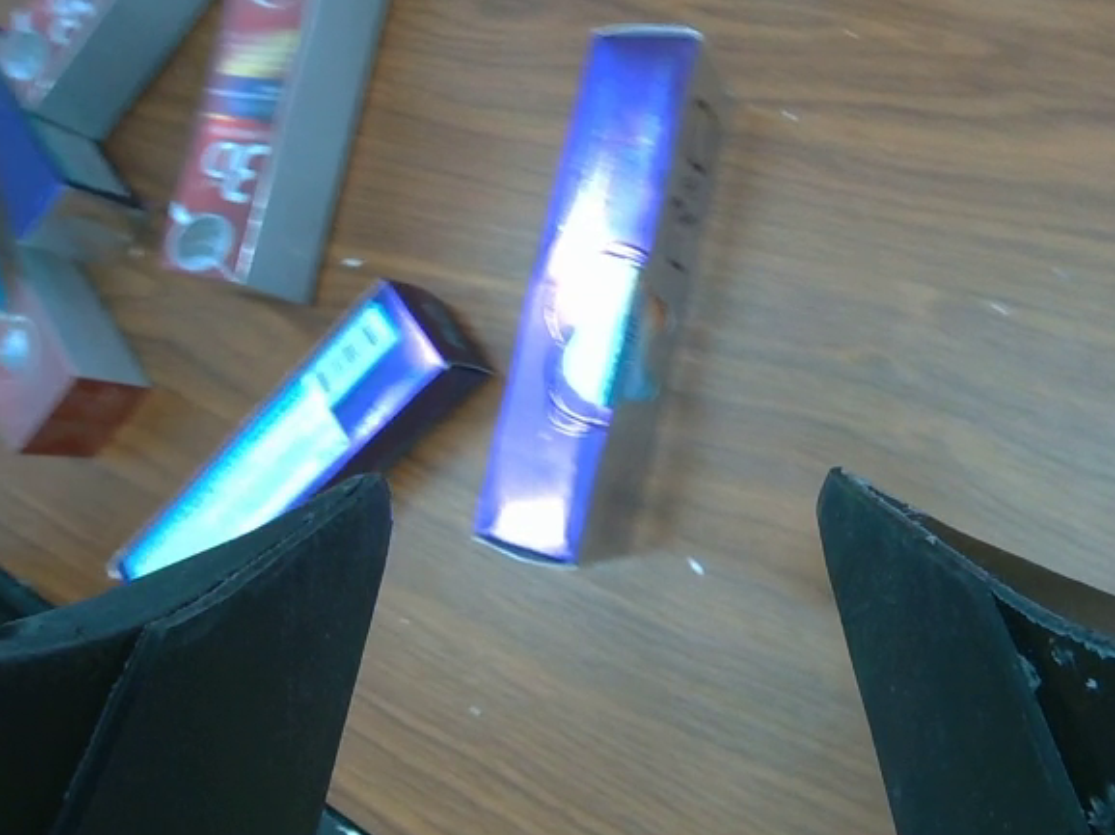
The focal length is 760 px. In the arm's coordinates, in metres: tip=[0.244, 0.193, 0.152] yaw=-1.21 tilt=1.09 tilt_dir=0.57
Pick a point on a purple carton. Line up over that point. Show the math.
Purple carton: at (604, 307)
Where the gripper would land: (746, 506)
Offset right in the image ≈ -0.036 m
Offset up in the image ≈ 0.066 m
Image right, in the arm's axes = (cos(yaw), sin(yaw)) = (cos(-1.21), sin(-1.21)) = (0.353, -0.936)
Image up, in the arm's axes = (-sin(yaw), cos(yaw)) = (0.936, 0.353)
Move = offset right × image right + offset up × image up = -0.036 × (0.353, -0.936) + 0.066 × (0.936, 0.353) = (0.049, 0.057) m
Target = tip + move = (0.244, 0.193) + (0.049, 0.057) = (0.293, 0.250) m
Length of the move = √(0.049² + 0.057²) = 0.075 m
Lined up before the move (within 0.02 m)? 0.075 ≥ 0.02, so no
